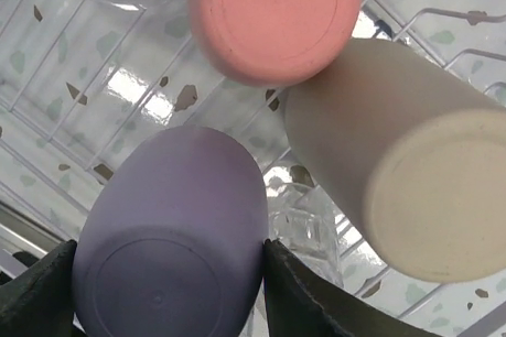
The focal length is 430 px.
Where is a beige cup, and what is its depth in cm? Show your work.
Location: (432, 169)
Edge pixels: (350, 219), (492, 101)
Apparent size = √((492 − 350)² + (219 − 101)²) = 185 px
Real size ≈ 5.5 cm
Depth = focal length × real size / apparent size = 430 × 5.5 / 185 = 12.8 cm
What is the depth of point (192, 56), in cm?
27.2
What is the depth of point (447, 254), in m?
0.137
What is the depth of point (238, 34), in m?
0.142
